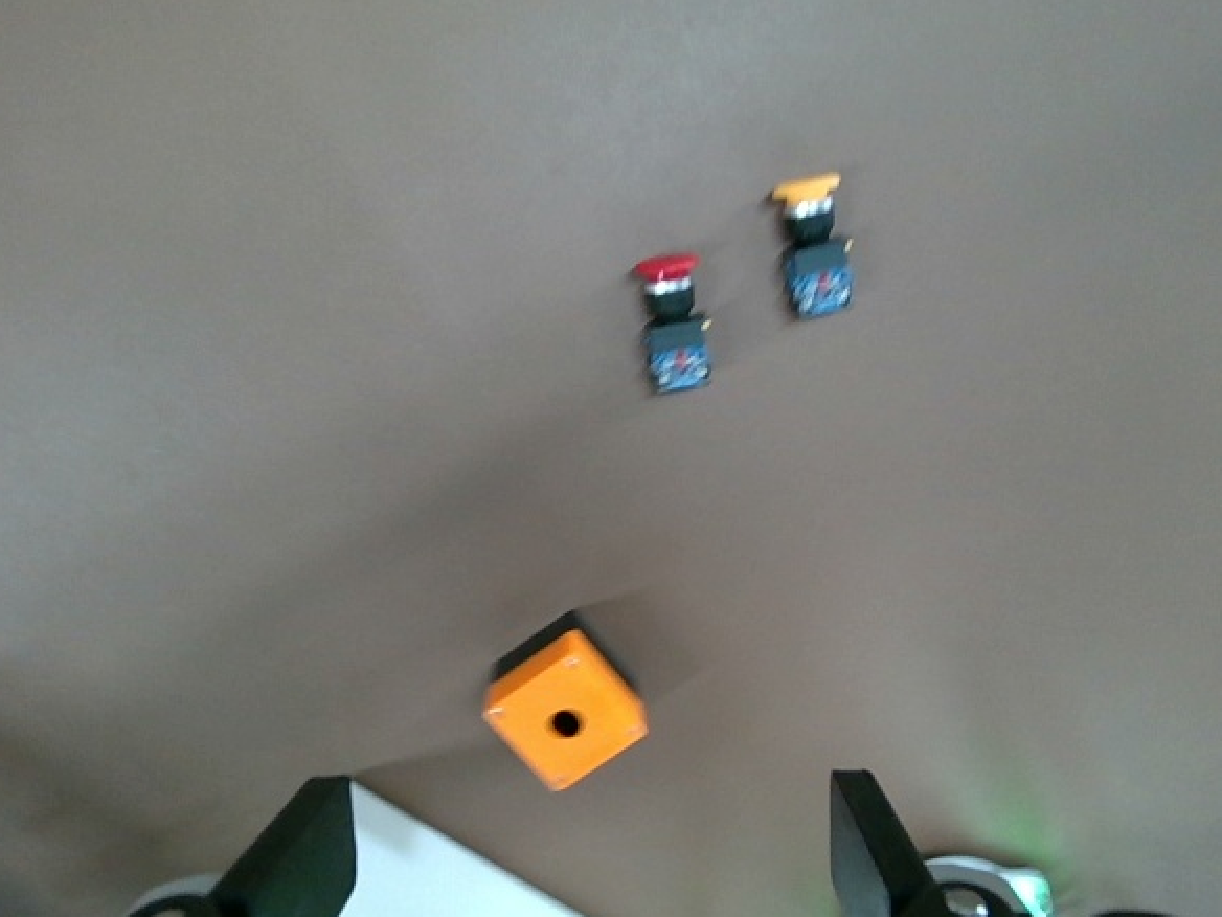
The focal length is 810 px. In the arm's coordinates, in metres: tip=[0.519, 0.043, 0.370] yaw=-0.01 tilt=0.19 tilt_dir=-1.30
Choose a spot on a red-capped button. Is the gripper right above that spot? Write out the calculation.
Red-capped button: at (662, 269)
Spot straight below the gripper: (590, 414)
Offset right in the picture ≈ 0.044 m
Offset up in the picture ≈ 0.090 m
Picture right, in the arm's axes = (cos(yaw), sin(yaw)) = (cos(-0.01), sin(-0.01)) = (1.000, -0.010)
Picture up, in the arm's axes = (-sin(yaw), cos(yaw)) = (0.010, 1.000)
Move = offset right × picture right + offset up × picture up = 0.044 × (1.000, -0.010) + 0.090 × (0.010, 1.000) = (0.045, 0.090) m
Target = tip + move = (0.519, 0.043) + (0.045, 0.090) = (0.564, 0.133) m
Distance to move = √(0.045² + 0.090²) = 0.101 m
Lined up (within 0.02 m)? 0.101 ≥ 0.02, so no
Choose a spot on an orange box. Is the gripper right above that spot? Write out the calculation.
Orange box: at (563, 708)
Spot straight below the gripper: (590, 414)
Offset right in the picture ≈ -0.022 m
Offset up in the picture ≈ -0.177 m
Picture right, in the arm's axes = (cos(yaw), sin(yaw)) = (cos(-0.01), sin(-0.01)) = (1.000, -0.010)
Picture up, in the arm's axes = (-sin(yaw), cos(yaw)) = (0.010, 1.000)
Move = offset right × picture right + offset up × picture up = -0.022 × (1.000, -0.010) + (-0.177) × (0.010, 1.000) = (-0.024, -0.177) m
Target = tip + move = (0.519, 0.043) + (-0.024, -0.177) = (0.495, -0.134) m
Distance to move = √((-0.024)² + (-0.177)²) = 0.179 m
Lined up (within 0.02 m)? 0.179 ≥ 0.02, so no
